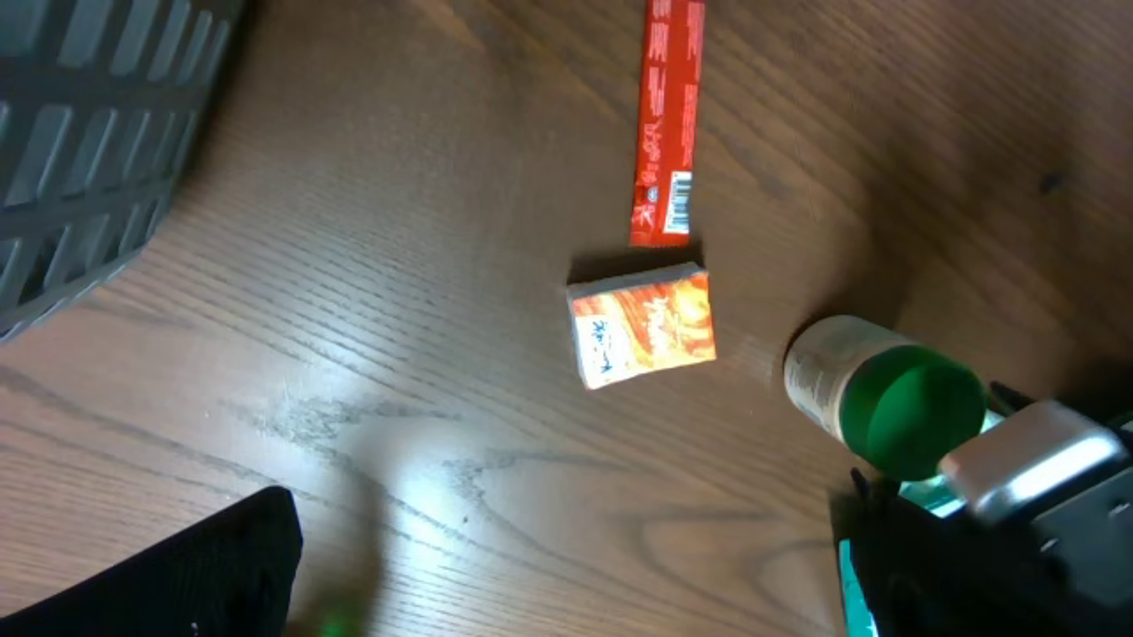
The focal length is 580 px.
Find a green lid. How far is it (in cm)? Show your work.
Position in the image: (914, 404)
Opposite edges: (863, 456), (955, 363)
Span in pixels = sqrt((955 - 863)**2 + (456 - 363)**2) = 131 px
Real span ~ 6.2 cm
Depth = focal length * real span / span in pixels = 580 * 6.2 / 131 = 27.5 cm
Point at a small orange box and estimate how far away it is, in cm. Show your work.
Position in the image: (639, 312)
Opposite edges: (575, 339), (711, 313)
Span in pixels = sqrt((711 - 575)**2 + (339 - 313)**2) = 138 px
Real span ~ 7.3 cm
Depth = focal length * real span / span in pixels = 580 * 7.3 / 138 = 30.7 cm
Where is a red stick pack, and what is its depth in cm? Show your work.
Position in the image: (666, 32)
Opposite edges: (640, 121), (694, 124)
Span in pixels = sqrt((694 - 640)**2 + (124 - 121)**2) = 54 px
Real span ~ 2.8 cm
Depth = focal length * real span / span in pixels = 580 * 2.8 / 54 = 30.1 cm
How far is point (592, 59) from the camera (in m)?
0.29
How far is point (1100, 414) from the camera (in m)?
0.41
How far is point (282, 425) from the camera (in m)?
0.31
